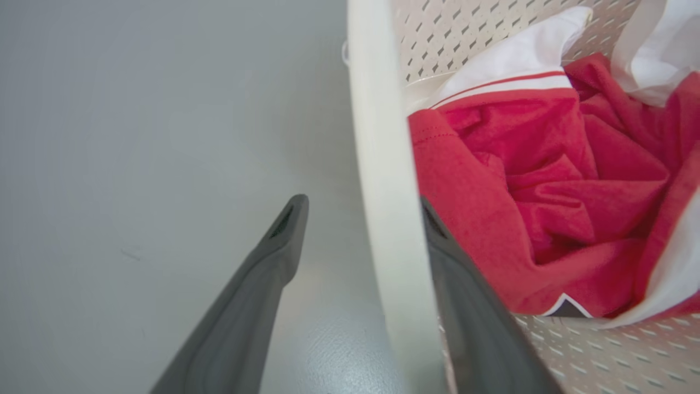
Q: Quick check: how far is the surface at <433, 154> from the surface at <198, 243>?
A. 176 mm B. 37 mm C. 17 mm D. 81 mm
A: A
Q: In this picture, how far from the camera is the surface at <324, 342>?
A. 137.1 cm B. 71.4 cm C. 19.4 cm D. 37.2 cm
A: C
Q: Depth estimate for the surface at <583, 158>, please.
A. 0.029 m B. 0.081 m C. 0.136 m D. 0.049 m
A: C
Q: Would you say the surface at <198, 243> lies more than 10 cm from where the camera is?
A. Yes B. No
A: A
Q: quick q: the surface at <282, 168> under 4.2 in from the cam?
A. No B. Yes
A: A
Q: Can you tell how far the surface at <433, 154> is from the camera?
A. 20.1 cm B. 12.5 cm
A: B
